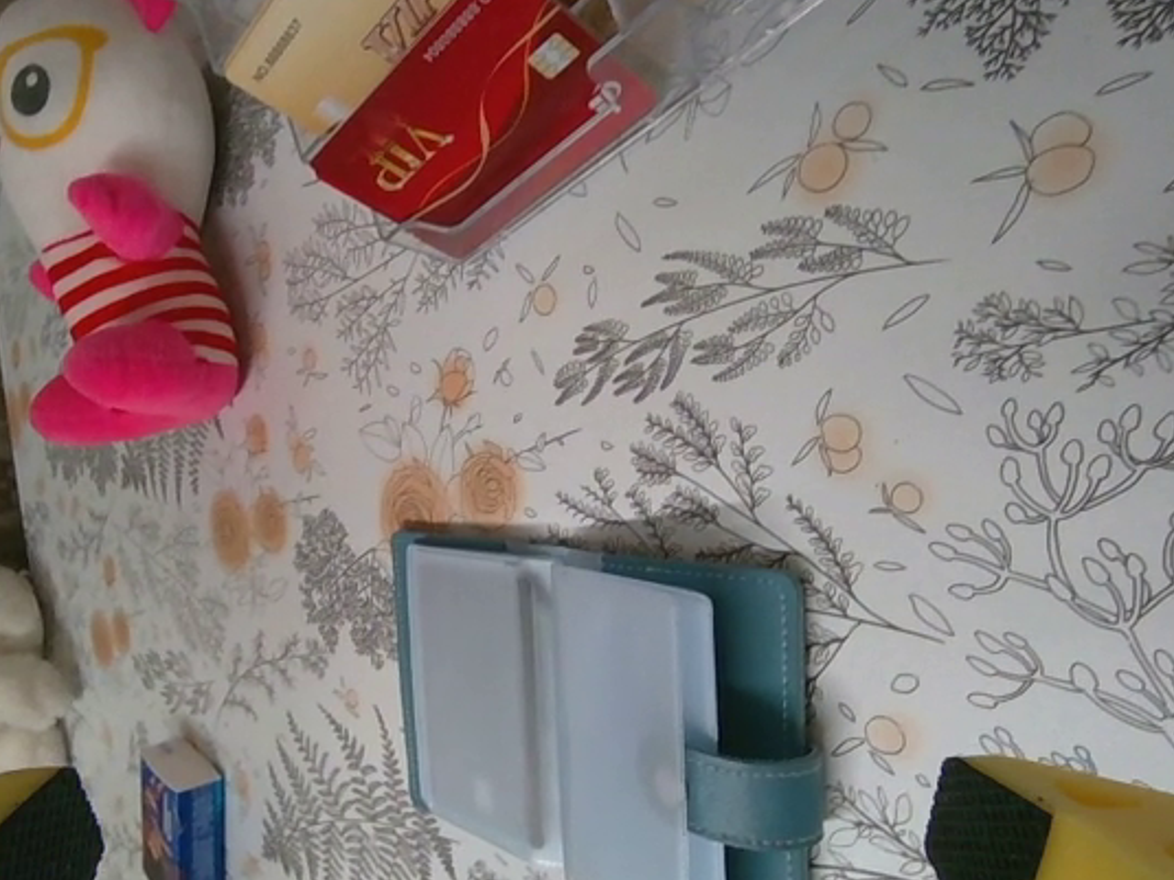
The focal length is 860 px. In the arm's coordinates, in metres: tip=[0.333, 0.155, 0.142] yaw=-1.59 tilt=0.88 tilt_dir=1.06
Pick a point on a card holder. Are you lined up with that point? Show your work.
Card holder: pixel (773, 630)
Going straight down, the gripper lands at: (953, 609)
Gap right in the image ≈ -0.038 m
Gap up in the image ≈ -0.009 m
Image right, in the arm's axes = (cos(yaw), sin(yaw)) = (cos(-1.59), sin(-1.59)) = (-0.019, -1.000)
Image up, in the arm's axes = (-sin(yaw), cos(yaw)) = (1.000, -0.019)
Move = gap right × image right + gap up × image up = -0.038 × (-0.019, -1.000) + (-0.009) × (1.000, -0.019) = (-0.008, 0.038) m
Target = tip + move = (0.333, 0.155) + (-0.008, 0.038) = (0.325, 0.193) m
Distance to move = √((-0.008)² + 0.038²) = 0.039 m
Lined up (within 0.02 m)? 0.039 ≥ 0.02, so no
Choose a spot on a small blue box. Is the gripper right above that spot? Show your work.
Small blue box: pixel (187, 828)
Going straight down, the gripper lands at: (953, 609)
Gap right in the image ≈ -0.357 m
Gap up in the image ≈ -0.165 m
Image right, in the arm's axes = (cos(yaw), sin(yaw)) = (cos(-1.59), sin(-1.59)) = (-0.019, -1.000)
Image up, in the arm's axes = (-sin(yaw), cos(yaw)) = (1.000, -0.019)
Move = gap right × image right + gap up × image up = -0.357 × (-0.019, -1.000) + (-0.165) × (1.000, -0.019) = (-0.158, 0.360) m
Target = tip + move = (0.333, 0.155) + (-0.158, 0.360) = (0.175, 0.515) m
Distance to move = √((-0.158)² + 0.360²) = 0.393 m
Lined up (within 0.02 m)? 0.393 ≥ 0.02, so no
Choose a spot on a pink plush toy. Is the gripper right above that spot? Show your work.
Pink plush toy: pixel (126, 233)
Going straight down, the gripper lands at: (953, 609)
Gap right in the image ≈ -0.282 m
Gap up in the image ≈ 0.118 m
Image right, in the arm's axes = (cos(yaw), sin(yaw)) = (cos(-1.59), sin(-1.59)) = (-0.019, -1.000)
Image up, in the arm's axes = (-sin(yaw), cos(yaw)) = (1.000, -0.019)
Move = gap right × image right + gap up × image up = -0.282 × (-0.019, -1.000) + 0.118 × (1.000, -0.019) = (0.123, 0.280) m
Target = tip + move = (0.333, 0.155) + (0.123, 0.280) = (0.456, 0.435) m
Distance to move = √(0.123² + 0.280²) = 0.306 m
Lined up (within 0.02 m)? 0.306 ≥ 0.02, so no
